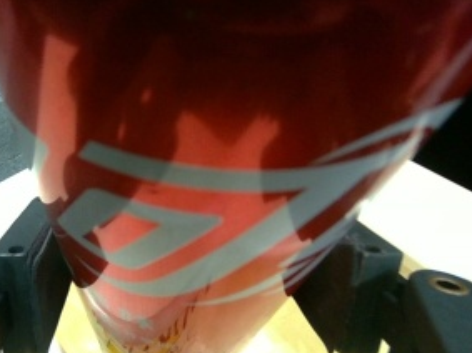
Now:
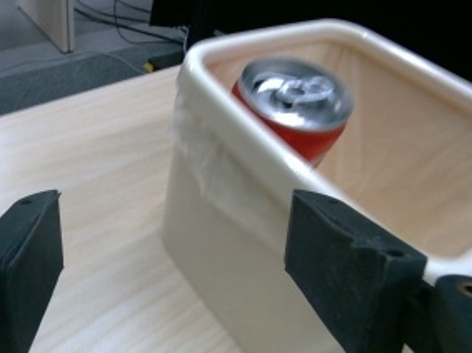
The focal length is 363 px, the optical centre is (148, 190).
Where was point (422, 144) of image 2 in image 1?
hidden
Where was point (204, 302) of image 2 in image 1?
out of view
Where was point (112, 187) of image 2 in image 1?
hidden
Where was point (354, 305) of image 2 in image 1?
on the gripper
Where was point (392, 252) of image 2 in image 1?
on the gripper
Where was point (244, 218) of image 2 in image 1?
out of view
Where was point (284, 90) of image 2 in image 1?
hidden
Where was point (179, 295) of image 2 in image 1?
out of view
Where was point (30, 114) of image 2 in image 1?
out of view
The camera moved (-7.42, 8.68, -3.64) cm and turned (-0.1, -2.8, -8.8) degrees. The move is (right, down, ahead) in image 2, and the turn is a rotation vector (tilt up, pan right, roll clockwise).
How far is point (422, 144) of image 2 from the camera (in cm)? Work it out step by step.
Same point in image 1: hidden, so can't triangulate
Depth ≈ 23.5 cm
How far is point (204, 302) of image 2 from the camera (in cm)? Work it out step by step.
Same point in image 1: out of view, so can't triangulate
Depth ≈ 26.2 cm
